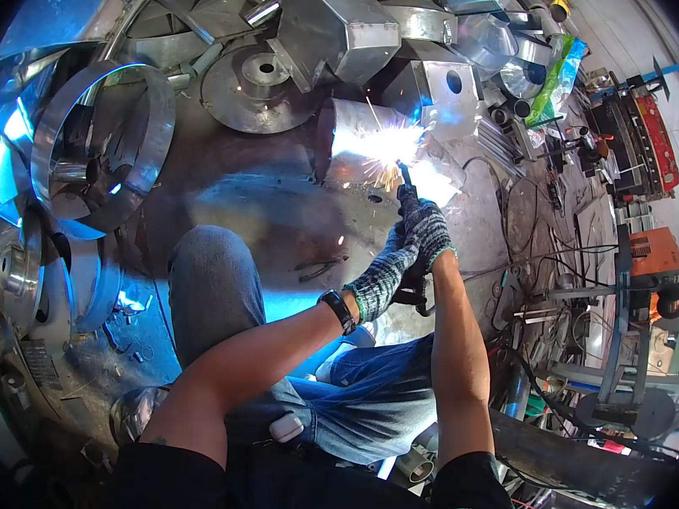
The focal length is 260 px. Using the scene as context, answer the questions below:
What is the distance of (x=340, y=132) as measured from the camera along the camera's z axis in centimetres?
50.3

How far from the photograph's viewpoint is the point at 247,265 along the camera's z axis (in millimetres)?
327

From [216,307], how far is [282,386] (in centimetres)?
21.4

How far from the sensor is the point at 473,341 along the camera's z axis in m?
0.340

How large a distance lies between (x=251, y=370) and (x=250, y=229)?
529mm

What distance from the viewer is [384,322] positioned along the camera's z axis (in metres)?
0.880

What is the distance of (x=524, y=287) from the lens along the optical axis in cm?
120.7

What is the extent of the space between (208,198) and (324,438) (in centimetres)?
70.0

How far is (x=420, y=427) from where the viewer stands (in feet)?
1.323

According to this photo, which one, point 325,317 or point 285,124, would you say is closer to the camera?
point 325,317

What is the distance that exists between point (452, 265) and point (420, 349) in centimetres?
19.1

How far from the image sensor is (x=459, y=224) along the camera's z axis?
1028mm

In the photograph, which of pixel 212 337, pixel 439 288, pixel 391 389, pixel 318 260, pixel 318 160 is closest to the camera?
pixel 212 337

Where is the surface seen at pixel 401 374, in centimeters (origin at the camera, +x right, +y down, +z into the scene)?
(11.8, 23.3, 45.5)

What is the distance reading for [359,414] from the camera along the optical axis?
439 mm

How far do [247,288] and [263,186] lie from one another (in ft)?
1.661

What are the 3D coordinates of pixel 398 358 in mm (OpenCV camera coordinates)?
(121, 217, 501)

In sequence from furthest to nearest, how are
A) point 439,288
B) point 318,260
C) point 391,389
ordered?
point 318,260 → point 391,389 → point 439,288

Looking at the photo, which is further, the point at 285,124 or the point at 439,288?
the point at 285,124

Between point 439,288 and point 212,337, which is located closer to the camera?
point 212,337

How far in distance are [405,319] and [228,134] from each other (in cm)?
88.5

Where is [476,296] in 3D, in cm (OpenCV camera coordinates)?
(62.1, 19.4, 105.5)

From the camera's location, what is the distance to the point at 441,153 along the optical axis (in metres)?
0.570
